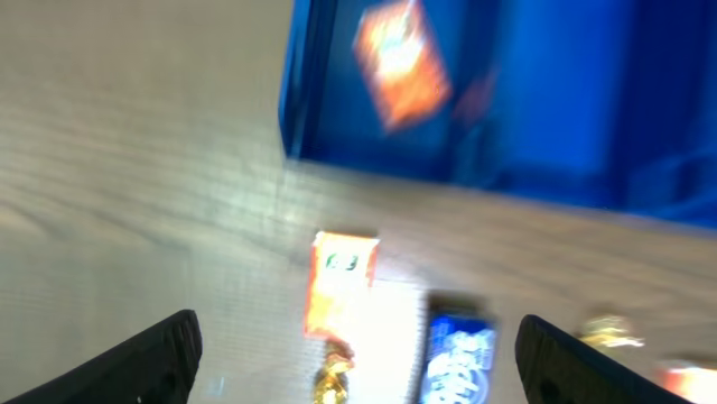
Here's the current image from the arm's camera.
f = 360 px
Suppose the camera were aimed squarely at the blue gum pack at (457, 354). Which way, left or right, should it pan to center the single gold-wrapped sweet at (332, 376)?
left
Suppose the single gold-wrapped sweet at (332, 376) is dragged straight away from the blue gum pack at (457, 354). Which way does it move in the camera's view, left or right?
left
